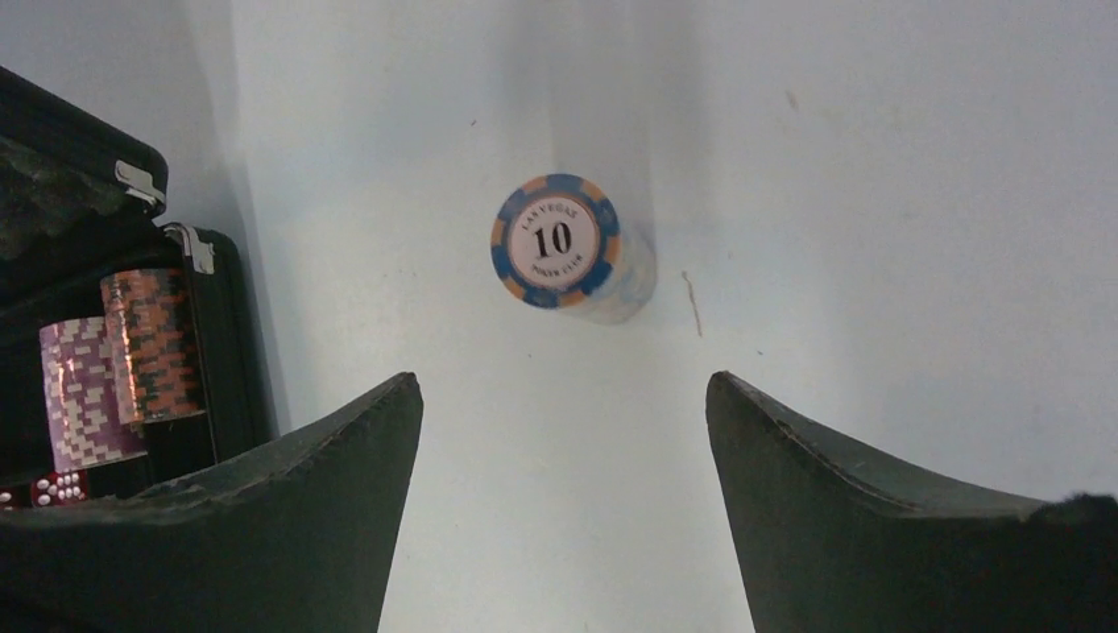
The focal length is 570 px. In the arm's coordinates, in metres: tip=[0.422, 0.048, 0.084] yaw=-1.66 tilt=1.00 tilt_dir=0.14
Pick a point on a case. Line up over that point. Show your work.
Case: at (83, 177)
Spot straight below the gripper: (630, 376)
Offset right in the image ≈ -0.213 m
Offset up in the image ≈ 0.084 m
Image right, in the arm's axes = (cos(yaw), sin(yaw)) = (cos(-1.66), sin(-1.66)) = (-0.089, -0.996)
Image up, in the arm's axes = (-sin(yaw), cos(yaw)) = (0.996, -0.089)
Move = offset right × image right + offset up × image up = -0.213 × (-0.089, -0.996) + 0.084 × (0.996, -0.089) = (0.103, 0.205) m
Target = tip + move = (0.422, 0.048) + (0.103, 0.205) = (0.525, 0.253) m
Distance to move = √(0.103² + 0.205²) = 0.229 m
Already lined up (within 0.02 m)? 0.229 ≥ 0.02, so no
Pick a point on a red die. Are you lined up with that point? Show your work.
Red die: at (59, 488)
Spot straight below the gripper: (630, 376)
Offset right in the image ≈ -0.285 m
Offset up in the image ≈ -0.056 m
Image right, in the arm's axes = (cos(yaw), sin(yaw)) = (cos(-1.66), sin(-1.66)) = (-0.089, -0.996)
Image up, in the arm's axes = (-sin(yaw), cos(yaw)) = (0.996, -0.089)
Move = offset right × image right + offset up × image up = -0.285 × (-0.089, -0.996) + (-0.056) × (0.996, -0.089) = (-0.030, 0.289) m
Target = tip + move = (0.422, 0.048) + (-0.030, 0.289) = (0.392, 0.337) m
Distance to move = √((-0.030)² + 0.289²) = 0.291 m
Lined up (within 0.02 m)? 0.291 ≥ 0.02, so no
